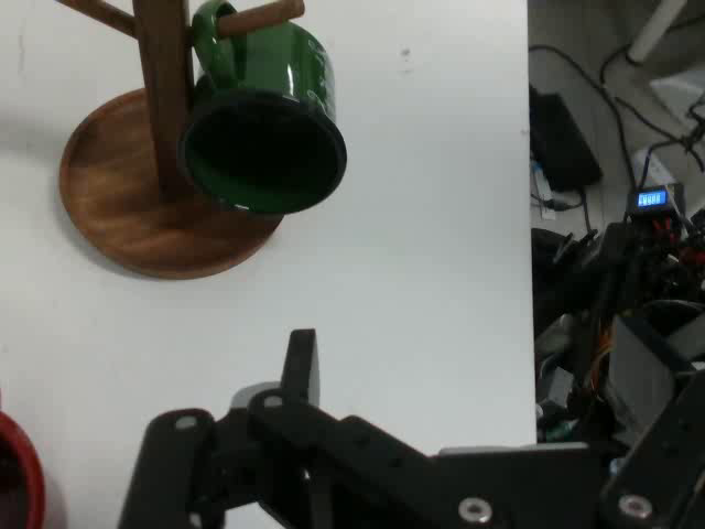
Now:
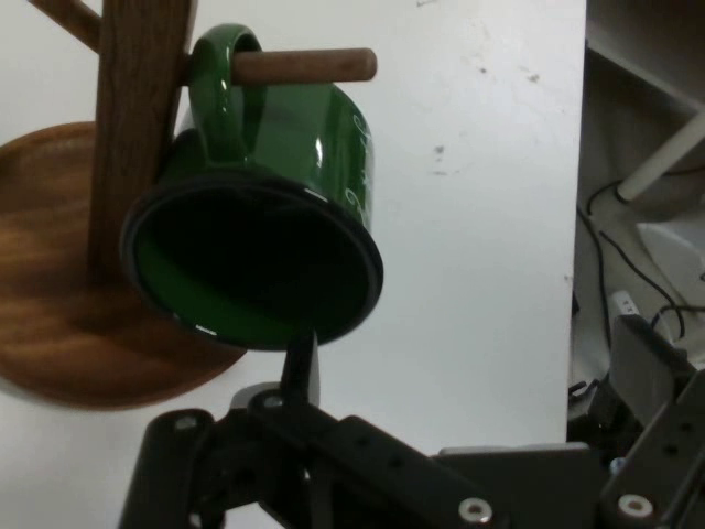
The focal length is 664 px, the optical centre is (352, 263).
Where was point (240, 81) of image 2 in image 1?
[224, 35]
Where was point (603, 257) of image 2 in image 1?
[621, 121]
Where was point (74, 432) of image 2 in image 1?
[178, 293]
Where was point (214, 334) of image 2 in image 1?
[247, 208]
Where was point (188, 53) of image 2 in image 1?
[189, 25]
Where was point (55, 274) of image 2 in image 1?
[141, 197]
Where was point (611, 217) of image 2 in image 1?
[625, 82]
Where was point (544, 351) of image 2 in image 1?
[509, 190]
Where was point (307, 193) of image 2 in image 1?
[284, 98]
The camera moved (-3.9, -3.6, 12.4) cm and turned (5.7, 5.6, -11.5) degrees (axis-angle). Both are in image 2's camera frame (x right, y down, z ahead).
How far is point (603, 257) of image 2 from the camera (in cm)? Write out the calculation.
In image 1: (621, 121)
Lens distortion: small
Corrected for the turn = (621, 121) rotated by (-5.7, -5.6, 11.5) degrees = (561, 239)
Parallax in x = 561 - 603 = -42 px
Pixels from centre = 561 - 352 = 209 px
Depth = (focal length * move right - pixels from centre * move ahead) / parallax = (664 * (-3.9) - 209 * 12.4) / (-42) = (-2589.6 - 2591.6) / (-42) = -5181.2 / (-42) = 123.4 cm
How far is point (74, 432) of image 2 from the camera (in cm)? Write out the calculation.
In image 1: (178, 293)
Lens distortion: small
Corrected for the turn = (178, 293) rotated by (-5.7, -5.6, 11.5) degrees = (96, 318)
Parallax in y = 318 - 432 = -114 px
Pixels from centre = 318 - 263 = 55 px
Depth = (focal length * move down - pixels from centre * move ahead) / parallax = (664 * (-3.6) - 55 * 12.4) / (-114) = (-2390.4 - 682) / (-114) = -3072.4 / (-114) = 27.0 cm
